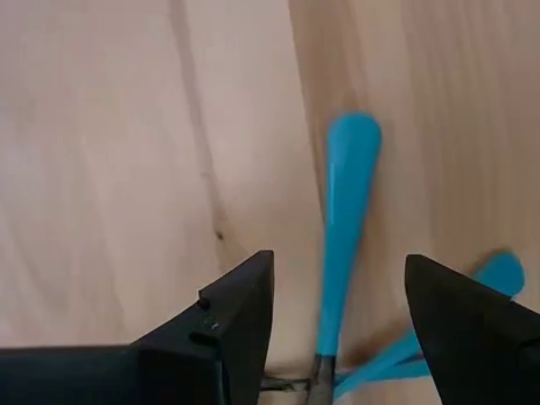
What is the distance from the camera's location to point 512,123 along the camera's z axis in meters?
0.15

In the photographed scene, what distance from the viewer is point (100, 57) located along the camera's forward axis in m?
0.16

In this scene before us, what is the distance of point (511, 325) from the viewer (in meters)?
0.06

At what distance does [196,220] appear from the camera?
159 mm

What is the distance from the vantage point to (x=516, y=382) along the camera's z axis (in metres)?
0.06

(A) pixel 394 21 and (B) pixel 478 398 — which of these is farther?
(A) pixel 394 21

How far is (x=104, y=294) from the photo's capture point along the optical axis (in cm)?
16.5

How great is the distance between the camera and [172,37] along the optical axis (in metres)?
0.15

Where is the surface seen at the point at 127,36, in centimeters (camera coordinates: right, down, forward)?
(-5.5, -6.5, 15.4)

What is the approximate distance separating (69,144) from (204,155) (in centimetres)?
5.4

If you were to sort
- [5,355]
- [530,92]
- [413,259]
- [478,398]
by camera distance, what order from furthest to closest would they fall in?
[530,92], [413,259], [478,398], [5,355]

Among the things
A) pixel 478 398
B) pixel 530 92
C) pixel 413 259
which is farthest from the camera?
pixel 530 92

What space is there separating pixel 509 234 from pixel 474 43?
80 mm

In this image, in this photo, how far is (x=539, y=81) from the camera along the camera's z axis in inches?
5.69

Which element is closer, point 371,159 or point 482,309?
point 482,309

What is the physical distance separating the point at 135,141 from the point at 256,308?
10.3 centimetres

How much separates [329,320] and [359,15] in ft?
0.41

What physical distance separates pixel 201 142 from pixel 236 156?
0.049ft

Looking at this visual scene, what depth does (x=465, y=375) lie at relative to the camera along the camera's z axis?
71 mm

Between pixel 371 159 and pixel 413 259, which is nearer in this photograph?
pixel 413 259

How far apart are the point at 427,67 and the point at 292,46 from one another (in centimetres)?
5.5

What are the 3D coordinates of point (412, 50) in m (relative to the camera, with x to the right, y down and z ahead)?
(0.057, -0.061, 0.147)

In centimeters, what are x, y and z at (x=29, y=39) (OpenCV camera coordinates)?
(-9.2, -6.3, 15.7)
